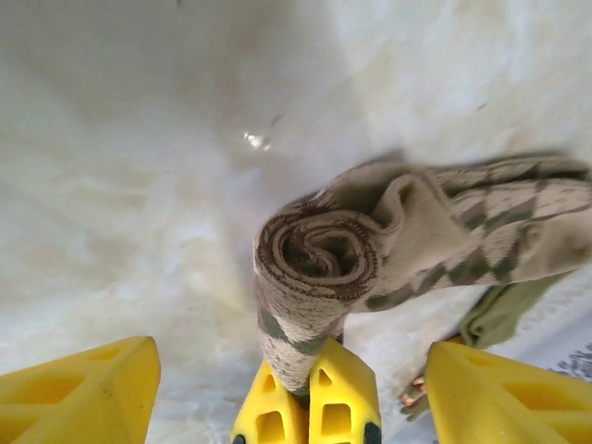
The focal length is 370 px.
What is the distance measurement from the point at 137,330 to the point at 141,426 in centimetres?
5.3

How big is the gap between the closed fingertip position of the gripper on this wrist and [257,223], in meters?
0.04

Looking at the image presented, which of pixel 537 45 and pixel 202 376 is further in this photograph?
pixel 202 376

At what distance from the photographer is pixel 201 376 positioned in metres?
0.18

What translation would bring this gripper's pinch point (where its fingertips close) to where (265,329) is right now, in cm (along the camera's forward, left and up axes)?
(2.8, 0.9, -0.1)

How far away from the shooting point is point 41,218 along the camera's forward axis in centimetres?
8.7

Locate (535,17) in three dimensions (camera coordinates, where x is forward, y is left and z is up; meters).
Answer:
(0.110, -0.075, 0.063)

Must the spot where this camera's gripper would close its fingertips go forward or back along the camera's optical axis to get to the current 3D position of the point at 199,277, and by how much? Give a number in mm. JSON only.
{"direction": "forward", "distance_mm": 32}

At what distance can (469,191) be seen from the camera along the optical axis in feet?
0.49

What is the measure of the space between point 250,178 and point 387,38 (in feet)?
0.17

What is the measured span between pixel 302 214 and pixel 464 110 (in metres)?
0.07

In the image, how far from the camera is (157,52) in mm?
73

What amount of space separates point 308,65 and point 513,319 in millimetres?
350

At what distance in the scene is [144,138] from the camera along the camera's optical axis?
84mm

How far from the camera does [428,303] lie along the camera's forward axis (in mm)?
246

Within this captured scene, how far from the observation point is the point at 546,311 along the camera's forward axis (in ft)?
1.49

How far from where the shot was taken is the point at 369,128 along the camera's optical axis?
0.11 meters

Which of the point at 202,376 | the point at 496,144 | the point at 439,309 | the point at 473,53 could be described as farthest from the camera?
the point at 439,309

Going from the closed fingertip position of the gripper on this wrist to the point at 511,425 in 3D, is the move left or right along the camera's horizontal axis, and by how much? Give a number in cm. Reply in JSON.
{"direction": "right", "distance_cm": 3.6}

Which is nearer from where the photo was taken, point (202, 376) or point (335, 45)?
point (335, 45)

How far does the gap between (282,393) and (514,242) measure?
150mm

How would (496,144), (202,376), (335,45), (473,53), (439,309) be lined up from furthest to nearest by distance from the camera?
(439,309)
(202,376)
(496,144)
(473,53)
(335,45)

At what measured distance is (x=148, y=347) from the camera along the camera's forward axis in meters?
0.09

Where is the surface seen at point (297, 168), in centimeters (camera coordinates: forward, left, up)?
(11.1, -0.2, 1.7)

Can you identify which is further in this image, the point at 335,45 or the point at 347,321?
the point at 347,321

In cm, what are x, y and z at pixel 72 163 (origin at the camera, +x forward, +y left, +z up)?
(8.1, 4.9, 1.4)
